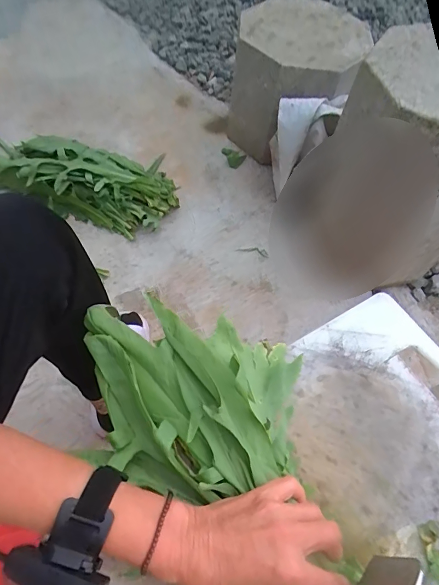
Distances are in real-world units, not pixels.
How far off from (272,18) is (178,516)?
3.201 feet

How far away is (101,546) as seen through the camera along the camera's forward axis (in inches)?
9.97

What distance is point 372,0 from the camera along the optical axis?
4.667 feet

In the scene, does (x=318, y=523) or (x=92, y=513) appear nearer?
(x=92, y=513)

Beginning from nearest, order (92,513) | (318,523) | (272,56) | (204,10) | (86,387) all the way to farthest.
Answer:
1. (92,513)
2. (318,523)
3. (86,387)
4. (272,56)
5. (204,10)

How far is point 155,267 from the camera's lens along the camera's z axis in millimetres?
838

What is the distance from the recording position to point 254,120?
0.960 m

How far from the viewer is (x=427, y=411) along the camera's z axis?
389 mm

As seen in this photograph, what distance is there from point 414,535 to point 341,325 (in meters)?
0.203

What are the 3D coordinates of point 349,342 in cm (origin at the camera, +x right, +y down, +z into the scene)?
(13.8, 5.4, 42.4)

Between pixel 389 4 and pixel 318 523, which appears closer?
pixel 318 523

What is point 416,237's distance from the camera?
2.247 feet

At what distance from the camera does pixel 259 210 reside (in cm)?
93.0

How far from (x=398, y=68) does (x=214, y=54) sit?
0.805 meters

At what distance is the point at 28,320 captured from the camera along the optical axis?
35.3 cm

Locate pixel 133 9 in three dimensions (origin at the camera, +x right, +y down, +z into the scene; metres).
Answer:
(-0.285, -0.927, 1.357)

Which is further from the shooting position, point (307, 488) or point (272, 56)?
point (272, 56)

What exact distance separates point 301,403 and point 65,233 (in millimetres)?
270

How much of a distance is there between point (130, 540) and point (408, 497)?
244 mm

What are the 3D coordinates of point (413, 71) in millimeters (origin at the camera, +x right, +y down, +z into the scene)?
(277, -314, 590)

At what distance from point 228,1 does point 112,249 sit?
1051mm

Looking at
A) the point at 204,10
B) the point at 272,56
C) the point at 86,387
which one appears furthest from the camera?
the point at 204,10

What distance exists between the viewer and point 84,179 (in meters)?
0.839
